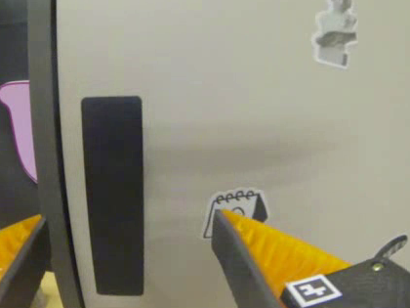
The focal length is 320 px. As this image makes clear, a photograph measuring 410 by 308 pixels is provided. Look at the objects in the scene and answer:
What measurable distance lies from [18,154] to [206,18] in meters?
0.592

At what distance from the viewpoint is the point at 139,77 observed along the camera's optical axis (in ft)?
0.564

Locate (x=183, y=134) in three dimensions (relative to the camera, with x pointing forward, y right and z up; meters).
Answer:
(0.186, -0.013, 0.013)

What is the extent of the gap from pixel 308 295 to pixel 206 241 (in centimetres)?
13.5

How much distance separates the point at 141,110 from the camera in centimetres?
17.7

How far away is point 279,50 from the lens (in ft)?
0.600

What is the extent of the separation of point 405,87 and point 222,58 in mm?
154

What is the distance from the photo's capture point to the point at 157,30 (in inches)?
6.52

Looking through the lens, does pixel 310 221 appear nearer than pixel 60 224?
No

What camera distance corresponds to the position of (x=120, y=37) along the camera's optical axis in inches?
6.41

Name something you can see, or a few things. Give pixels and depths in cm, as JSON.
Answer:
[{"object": "calendar sticker", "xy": [238, 203], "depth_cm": 20.8}, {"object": "long black upright handle strip", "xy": [113, 195], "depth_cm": 19.0}, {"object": "small statue sticker", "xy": [336, 25], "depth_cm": 18.6}]

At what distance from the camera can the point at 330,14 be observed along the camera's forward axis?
7.20 inches

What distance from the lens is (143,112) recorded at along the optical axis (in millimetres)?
178

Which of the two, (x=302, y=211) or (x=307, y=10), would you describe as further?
(x=302, y=211)

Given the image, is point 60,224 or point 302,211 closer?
point 60,224

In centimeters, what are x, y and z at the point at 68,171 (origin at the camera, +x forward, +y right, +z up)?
(18.0, -8.0, -1.4)

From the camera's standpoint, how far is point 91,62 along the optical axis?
16.4cm

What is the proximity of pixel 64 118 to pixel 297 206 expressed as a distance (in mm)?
167
